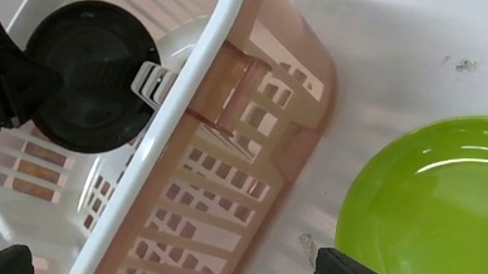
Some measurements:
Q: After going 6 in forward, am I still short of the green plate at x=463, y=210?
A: no
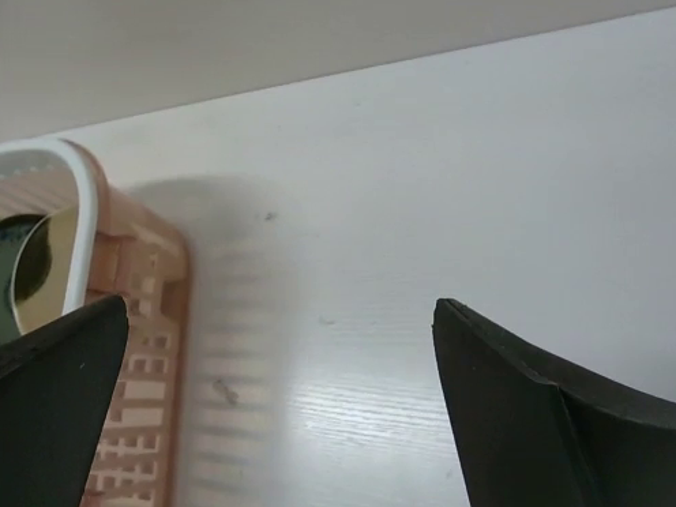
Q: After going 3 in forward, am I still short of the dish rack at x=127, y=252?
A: yes
